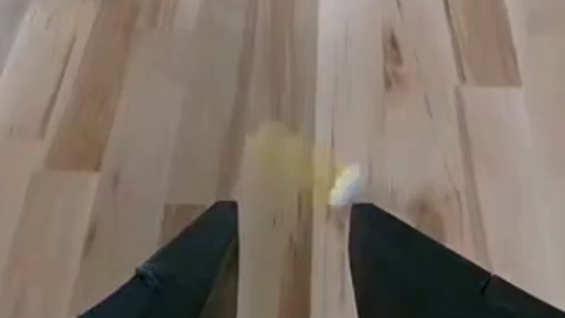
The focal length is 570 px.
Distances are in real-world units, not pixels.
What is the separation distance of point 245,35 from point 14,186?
0.596 ft

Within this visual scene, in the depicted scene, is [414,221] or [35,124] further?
[35,124]

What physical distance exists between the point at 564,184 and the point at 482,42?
110mm

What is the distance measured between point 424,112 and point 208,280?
0.307 meters

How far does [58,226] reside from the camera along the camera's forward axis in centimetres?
32.8

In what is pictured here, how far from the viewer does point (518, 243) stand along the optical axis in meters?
0.318

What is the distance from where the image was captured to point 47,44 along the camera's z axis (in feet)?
1.301

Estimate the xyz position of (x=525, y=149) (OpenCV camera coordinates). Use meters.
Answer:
(0.145, -0.006, 0.346)

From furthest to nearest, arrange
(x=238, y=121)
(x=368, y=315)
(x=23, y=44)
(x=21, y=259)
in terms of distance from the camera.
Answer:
(x=23, y=44) → (x=238, y=121) → (x=21, y=259) → (x=368, y=315)

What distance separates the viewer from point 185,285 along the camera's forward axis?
0.070 m

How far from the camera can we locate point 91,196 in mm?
337

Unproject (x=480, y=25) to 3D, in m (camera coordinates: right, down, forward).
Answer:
(0.136, -0.093, 0.393)

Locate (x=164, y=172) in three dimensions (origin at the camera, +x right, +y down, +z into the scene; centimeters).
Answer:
(-7.3, 0.8, 34.4)

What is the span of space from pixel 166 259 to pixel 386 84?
1.021 feet

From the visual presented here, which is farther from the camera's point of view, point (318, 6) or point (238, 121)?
point (318, 6)

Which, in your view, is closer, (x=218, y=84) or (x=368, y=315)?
(x=368, y=315)

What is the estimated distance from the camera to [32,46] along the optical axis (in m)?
0.396

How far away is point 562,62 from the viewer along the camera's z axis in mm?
376

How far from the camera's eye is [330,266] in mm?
313

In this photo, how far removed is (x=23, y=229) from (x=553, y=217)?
30.4cm

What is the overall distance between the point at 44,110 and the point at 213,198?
135mm

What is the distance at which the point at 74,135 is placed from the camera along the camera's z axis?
0.358 metres

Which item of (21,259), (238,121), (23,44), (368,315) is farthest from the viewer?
(23,44)
